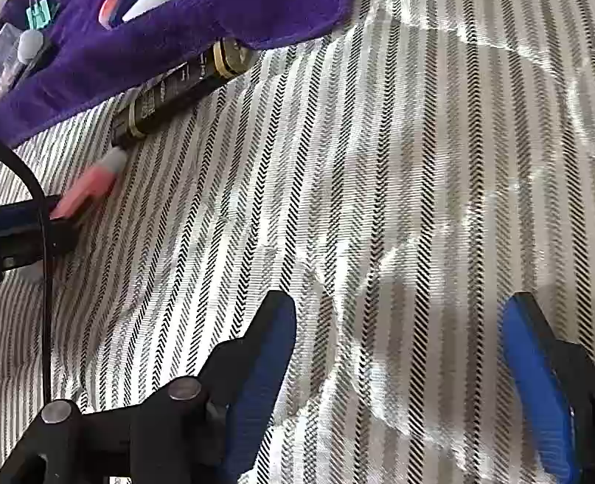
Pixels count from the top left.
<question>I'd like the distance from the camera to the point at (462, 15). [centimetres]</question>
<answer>approximately 15.7cm</answer>
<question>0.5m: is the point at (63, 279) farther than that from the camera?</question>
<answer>nope</answer>
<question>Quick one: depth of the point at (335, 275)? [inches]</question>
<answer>approximately 5.8in</answer>
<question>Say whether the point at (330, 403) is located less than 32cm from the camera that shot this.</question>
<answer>yep</answer>
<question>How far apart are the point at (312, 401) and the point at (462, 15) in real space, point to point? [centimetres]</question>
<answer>approximately 15.5cm</answer>
